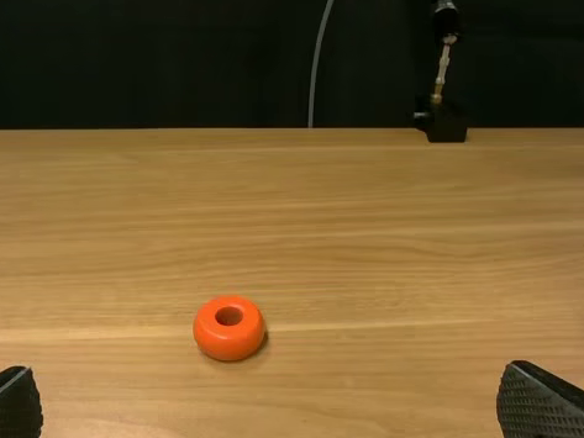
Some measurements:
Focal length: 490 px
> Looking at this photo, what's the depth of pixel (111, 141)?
The camera is separated from pixel (111, 141) by 55.7 cm.
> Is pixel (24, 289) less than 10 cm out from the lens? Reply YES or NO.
NO
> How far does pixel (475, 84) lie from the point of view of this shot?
The photo places pixel (475, 84) at a depth of 74.0 cm.
